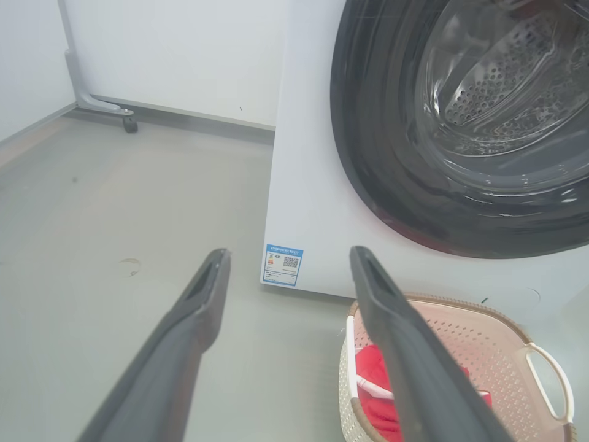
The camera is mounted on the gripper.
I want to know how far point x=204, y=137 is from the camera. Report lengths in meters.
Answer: approximately 1.204 m
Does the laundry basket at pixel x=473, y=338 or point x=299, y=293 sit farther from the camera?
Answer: point x=299, y=293
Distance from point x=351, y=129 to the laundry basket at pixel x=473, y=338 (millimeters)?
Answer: approximately 438 mm
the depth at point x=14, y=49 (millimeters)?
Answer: approximately 832 mm
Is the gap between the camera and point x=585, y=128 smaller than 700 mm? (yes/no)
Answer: yes
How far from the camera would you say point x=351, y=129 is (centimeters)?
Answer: approximately 36.7 cm
